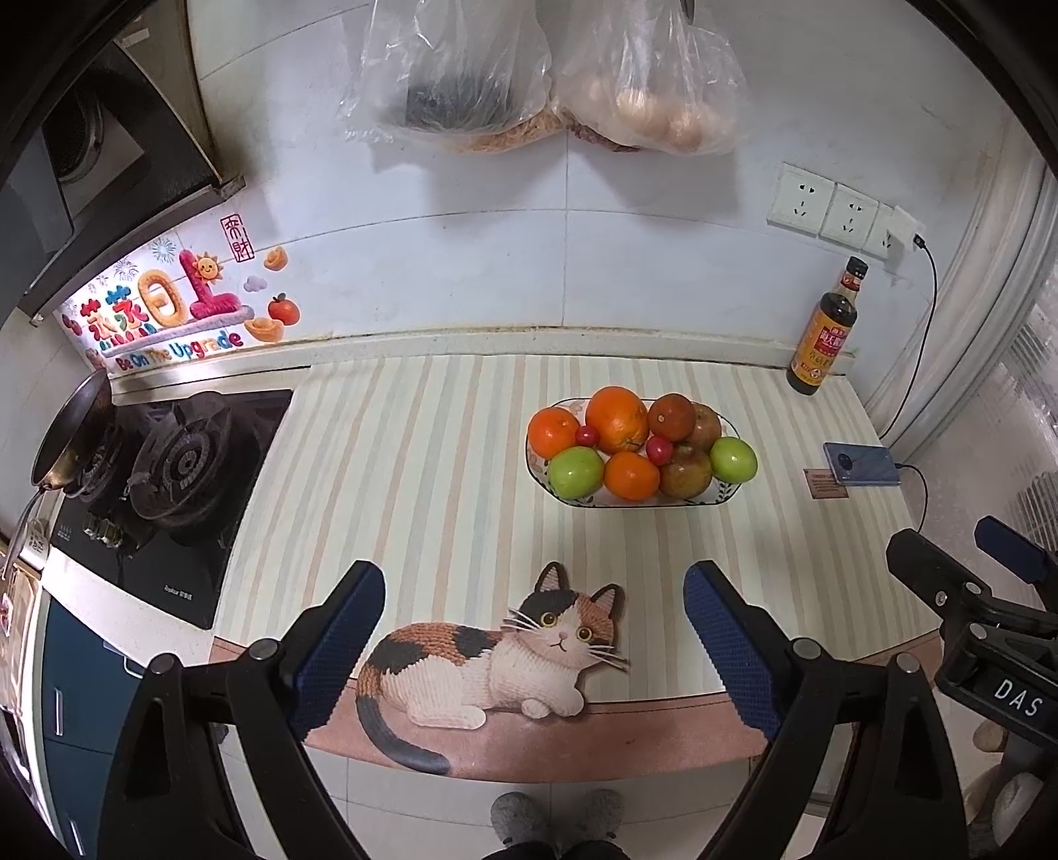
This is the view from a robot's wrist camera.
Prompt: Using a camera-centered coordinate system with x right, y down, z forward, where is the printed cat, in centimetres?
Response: -8.9, 22.1, 35.4

